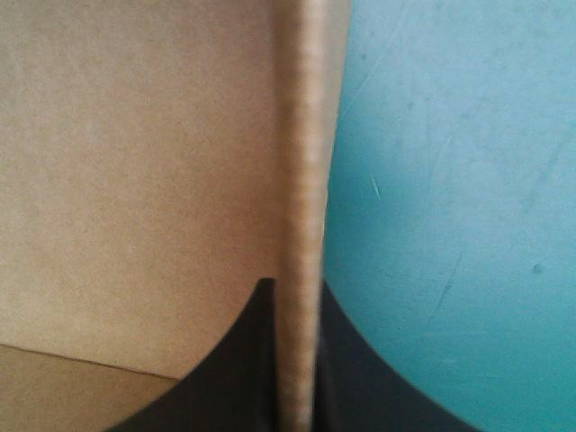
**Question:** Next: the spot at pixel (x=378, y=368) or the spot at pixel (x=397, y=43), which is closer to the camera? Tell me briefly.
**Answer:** The spot at pixel (x=378, y=368), it seems.

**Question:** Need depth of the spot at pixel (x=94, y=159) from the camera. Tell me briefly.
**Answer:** That's 0.185 m.

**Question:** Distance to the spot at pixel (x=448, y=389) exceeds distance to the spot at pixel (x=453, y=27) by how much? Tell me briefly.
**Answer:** Roughly 0.029 m.

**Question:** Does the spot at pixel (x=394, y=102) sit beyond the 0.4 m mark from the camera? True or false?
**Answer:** false

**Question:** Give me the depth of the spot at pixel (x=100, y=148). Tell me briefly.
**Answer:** Close to 0.183 m.

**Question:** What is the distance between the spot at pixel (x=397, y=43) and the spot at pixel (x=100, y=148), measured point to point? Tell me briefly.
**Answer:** roughly 0.127 m

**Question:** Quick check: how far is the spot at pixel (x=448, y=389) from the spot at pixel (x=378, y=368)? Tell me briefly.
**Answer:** It comes to 0.150 m.

